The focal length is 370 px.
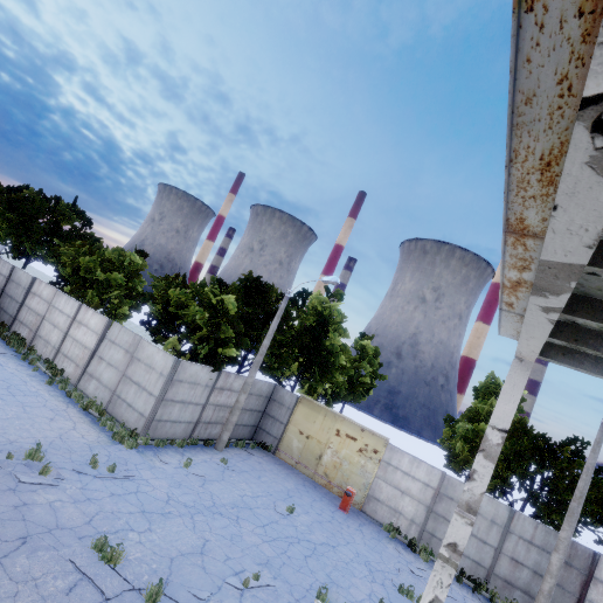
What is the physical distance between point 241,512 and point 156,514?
349 centimetres

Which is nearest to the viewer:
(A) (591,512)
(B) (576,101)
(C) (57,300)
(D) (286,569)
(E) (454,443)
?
(B) (576,101)

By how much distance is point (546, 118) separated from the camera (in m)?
2.28

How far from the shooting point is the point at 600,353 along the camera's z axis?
16.9 ft

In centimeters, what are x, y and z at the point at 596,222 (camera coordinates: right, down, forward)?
(180, -48, 232)

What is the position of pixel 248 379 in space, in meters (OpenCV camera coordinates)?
(-2.75, 4.02, 19.02)

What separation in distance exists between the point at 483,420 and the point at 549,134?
1043 inches

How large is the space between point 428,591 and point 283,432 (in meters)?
16.9

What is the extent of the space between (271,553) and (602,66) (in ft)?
44.8

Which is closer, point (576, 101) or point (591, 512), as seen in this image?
point (576, 101)

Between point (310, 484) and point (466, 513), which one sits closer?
point (466, 513)

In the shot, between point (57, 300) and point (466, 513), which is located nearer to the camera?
point (466, 513)

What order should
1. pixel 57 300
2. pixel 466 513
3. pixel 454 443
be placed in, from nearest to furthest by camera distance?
pixel 466 513
pixel 57 300
pixel 454 443

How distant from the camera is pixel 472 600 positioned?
14542 mm

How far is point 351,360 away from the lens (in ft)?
122

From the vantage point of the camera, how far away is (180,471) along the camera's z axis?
568 inches

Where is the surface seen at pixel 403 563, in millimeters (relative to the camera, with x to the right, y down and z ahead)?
(4181, 10799, 15043)

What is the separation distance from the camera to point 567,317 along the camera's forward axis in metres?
4.63

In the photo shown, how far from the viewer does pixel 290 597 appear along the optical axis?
988 cm

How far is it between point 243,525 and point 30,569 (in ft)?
21.9

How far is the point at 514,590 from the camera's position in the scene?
15.3 meters

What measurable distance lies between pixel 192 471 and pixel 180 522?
386cm

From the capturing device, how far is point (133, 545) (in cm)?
925
